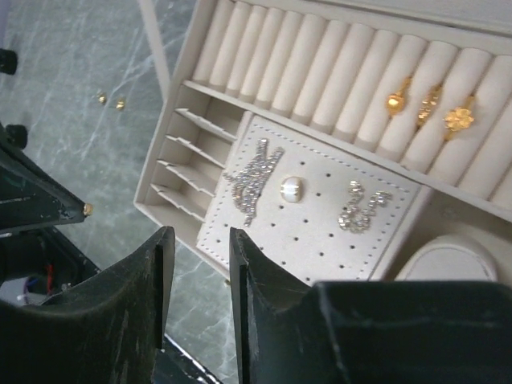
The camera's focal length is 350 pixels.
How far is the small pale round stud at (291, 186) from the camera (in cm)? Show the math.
Actual size: about 1.5 cm
Edges: (291, 177), (291, 202)
Size in pixels = 202 - 177 = 25 px
Depth = focal length * actual size / size in pixels = 350 * 1.5 / 25 = 21.0 cm
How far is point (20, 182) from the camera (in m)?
0.26
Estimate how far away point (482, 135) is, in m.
0.15
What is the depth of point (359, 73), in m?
0.18
